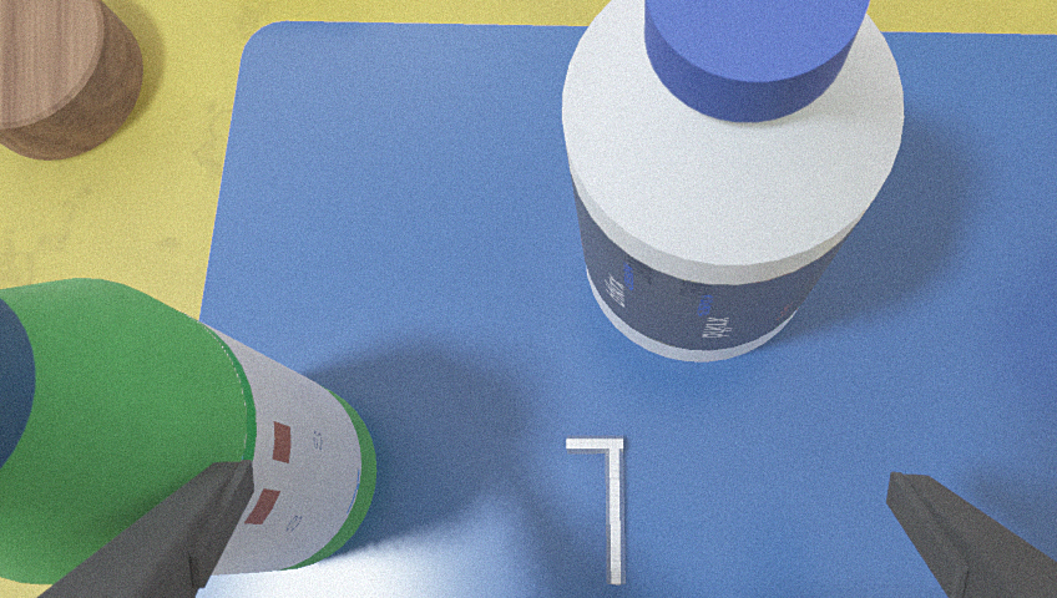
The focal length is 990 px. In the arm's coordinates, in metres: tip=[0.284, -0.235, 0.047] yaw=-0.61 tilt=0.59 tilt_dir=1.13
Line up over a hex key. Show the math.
Hex key: pixel (612, 497)
Going straight down, the gripper lands at: (593, 505)
Error right in the picture ≈ 0.005 m
Error up in the picture ≈ 0.001 m
Picture right, in the arm's axes = (cos(yaw), sin(yaw)) = (cos(-0.61), sin(-0.61)) = (0.820, -0.573)
Picture up, in the arm's axes = (-sin(yaw), cos(yaw)) = (0.573, 0.820)
Move = error right × picture right + error up × picture up = 0.005 × (0.820, -0.573) + 0.001 × (0.573, 0.820) = (0.005, -0.002) m
New position = tip + move = (0.284, -0.235) + (0.005, -0.002) = (0.289, -0.237) m
Distance to move = √(0.005² + (-0.002)²) = 0.005 m
Lined up to begin with (within 0.02 m)? 0.005 < 0.02, so yes
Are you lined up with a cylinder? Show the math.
Cylinder: pixel (64, 76)
Going straight down, the gripper lands at: (593, 505)
Error right in the picture ≈ -0.137 m
Error up in the picture ≈ 0.107 m
Picture right, in the arm's axes = (cos(yaw), sin(yaw)) = (cos(-0.61), sin(-0.61)) = (0.820, -0.573)
Picture up, in the arm's axes = (-sin(yaw), cos(yaw)) = (0.573, 0.820)
Move = error right × picture right + error up × picture up = -0.137 × (0.820, -0.573) + 0.107 × (0.573, 0.820) = (-0.051, 0.166) m
New position = tip + move = (0.284, -0.235) + (-0.051, 0.166) = (0.233, -0.069) m
Distance to move = √((-0.051)² + 0.166²) = 0.174 m
Lined up (within 0.02 m)? 0.174 ≥ 0.02, so no
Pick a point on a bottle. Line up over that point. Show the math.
Bottle: pixel (723, 160)
Going straight down, the gripper lands at: (593, 505)
Error right in the picture ≈ 0.023 m
Error up in the picture ≈ 0.047 m
Picture right, in the arm's axes = (cos(yaw), sin(yaw)) = (cos(-0.61), sin(-0.61)) = (0.820, -0.573)
Picture up, in the arm's axes = (-sin(yaw), cos(yaw)) = (0.573, 0.820)
Move = error right × picture right + error up × picture up = 0.023 × (0.820, -0.573) + 0.047 × (0.573, 0.820) = (0.046, 0.025) m
New position = tip + move = (0.284, -0.235) + (0.046, 0.025) = (0.330, -0.210) m
Distance to move = √(0.046² + 0.025²) = 0.052 m
Lined up to begin with (within 0.02 m)? 0.052 ≥ 0.02, so no
